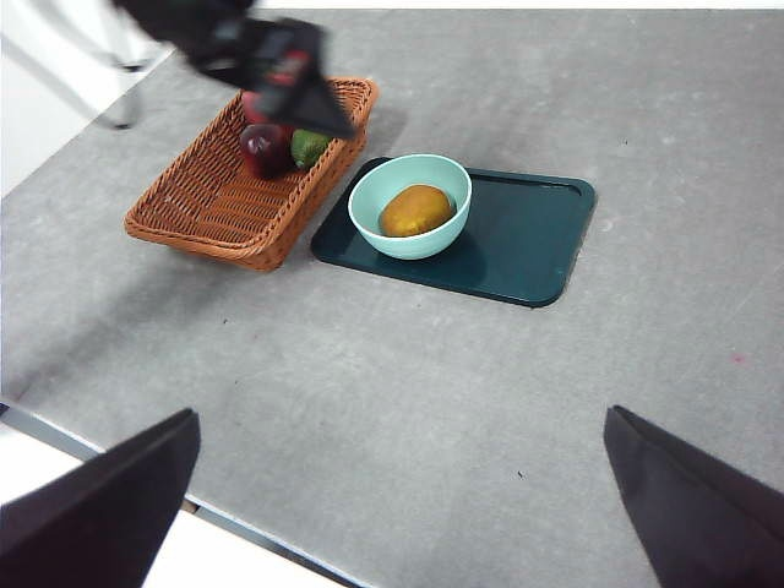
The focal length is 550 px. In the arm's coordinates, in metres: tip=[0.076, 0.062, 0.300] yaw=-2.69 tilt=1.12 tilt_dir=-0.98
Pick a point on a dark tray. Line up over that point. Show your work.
Dark tray: pixel (527, 238)
Going straight down, the gripper lands: below the picture
Offset right in the picture ~ 0.051 m
Offset up in the picture ~ 0.339 m
Picture right, in the arm's axes = (cos(yaw), sin(yaw)) = (cos(-2.69), sin(-2.69)) = (-0.900, -0.436)
Picture up, in the arm's axes = (-sin(yaw), cos(yaw)) = (0.436, -0.900)
Move = offset right * picture right + offset up * picture up = 0.051 * (-0.900, -0.436) + 0.339 * (0.436, -0.900) = (0.102, -0.327) m
Target = tip + move = (0.076, 0.062) + (0.102, -0.327) = (0.178, -0.265) m
Distance to move = sqrt(0.102**2 + (-0.327)**2) = 0.343 m
Lined up before moving (within 0.02 m)? 0.343 >= 0.02, so no
